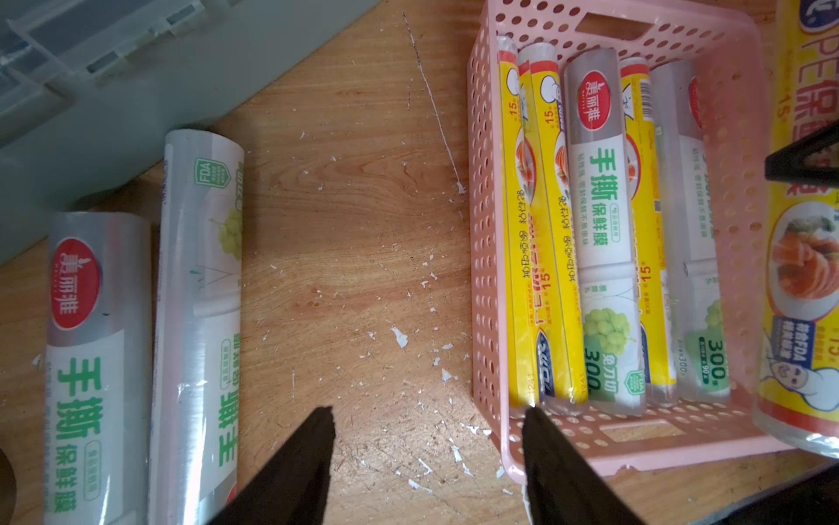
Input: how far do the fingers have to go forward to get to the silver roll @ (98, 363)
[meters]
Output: ~0.073 metres
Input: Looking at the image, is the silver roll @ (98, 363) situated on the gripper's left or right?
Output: left
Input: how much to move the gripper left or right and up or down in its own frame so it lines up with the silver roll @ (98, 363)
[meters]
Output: 0.203 metres to the left / 0.051 metres down
